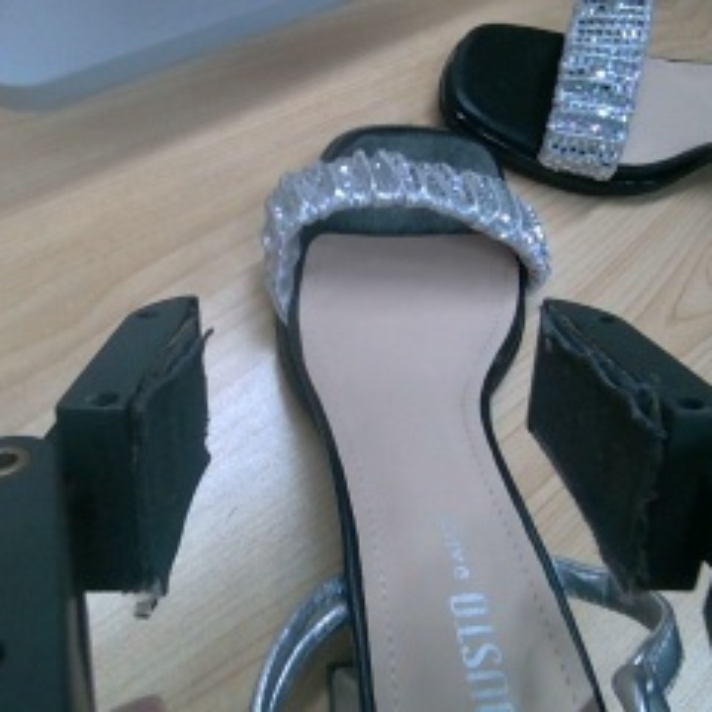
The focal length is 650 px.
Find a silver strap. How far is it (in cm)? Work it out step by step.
Position in the image: (597, 108)
Edges: (559, 77), (635, 93)
Apparent size = sqrt((635 - 559)^2 + (93 - 77)^2) = 78 px
Actual size: about 2.9 cm
Depth = focal length * actual size / apparent size = 650 * 2.9 / 78 = 24.2 cm
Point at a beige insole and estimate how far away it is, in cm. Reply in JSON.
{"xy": [701, 102], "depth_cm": 28.2}
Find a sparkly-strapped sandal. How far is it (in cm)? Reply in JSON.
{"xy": [401, 229], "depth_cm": 23.1}
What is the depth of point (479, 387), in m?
0.197
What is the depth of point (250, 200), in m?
0.244
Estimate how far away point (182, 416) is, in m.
0.093
